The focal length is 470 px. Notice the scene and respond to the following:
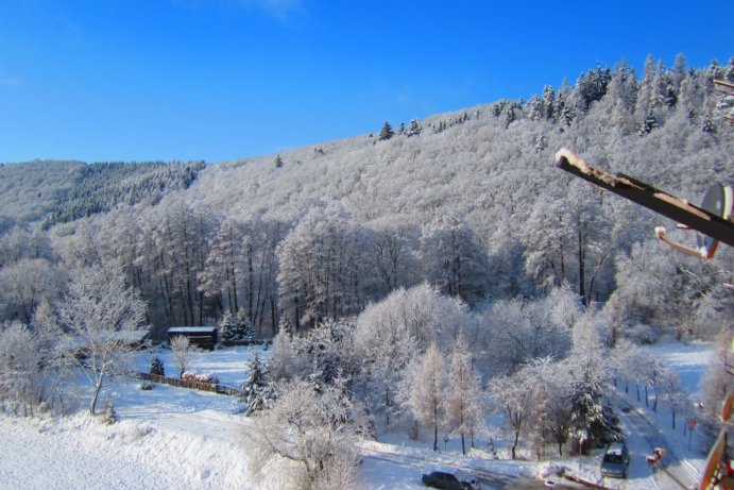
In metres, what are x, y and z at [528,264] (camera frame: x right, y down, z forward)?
(15.34, 1.82, 44.72)

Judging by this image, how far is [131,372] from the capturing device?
33.7 m

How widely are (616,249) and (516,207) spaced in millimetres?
18011

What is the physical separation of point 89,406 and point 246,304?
64.4ft

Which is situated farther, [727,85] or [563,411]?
[563,411]

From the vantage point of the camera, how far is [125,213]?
51.7m

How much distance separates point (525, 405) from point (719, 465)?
23493 mm

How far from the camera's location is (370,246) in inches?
1898

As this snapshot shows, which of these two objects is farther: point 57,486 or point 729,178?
point 729,178

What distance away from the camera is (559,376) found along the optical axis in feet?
85.8

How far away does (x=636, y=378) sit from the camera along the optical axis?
30.0m

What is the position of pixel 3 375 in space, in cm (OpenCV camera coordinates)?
(-2505, 901, 3247)

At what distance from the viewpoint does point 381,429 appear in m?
28.8

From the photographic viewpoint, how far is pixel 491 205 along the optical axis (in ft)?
225

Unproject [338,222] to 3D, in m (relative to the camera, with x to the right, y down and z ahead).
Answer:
(-2.83, -2.20, 46.44)

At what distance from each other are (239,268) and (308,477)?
95.1 ft

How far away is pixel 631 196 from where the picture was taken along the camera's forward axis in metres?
2.48

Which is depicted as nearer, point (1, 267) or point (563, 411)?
point (563, 411)

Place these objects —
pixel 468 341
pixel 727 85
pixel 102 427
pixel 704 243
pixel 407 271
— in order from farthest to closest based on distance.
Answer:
pixel 407 271 → pixel 468 341 → pixel 102 427 → pixel 727 85 → pixel 704 243

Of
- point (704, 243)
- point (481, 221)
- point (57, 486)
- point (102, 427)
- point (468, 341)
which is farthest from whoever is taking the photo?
point (481, 221)

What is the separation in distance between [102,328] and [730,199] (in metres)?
36.8

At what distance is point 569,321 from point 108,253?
149 feet

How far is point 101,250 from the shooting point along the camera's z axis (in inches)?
1982
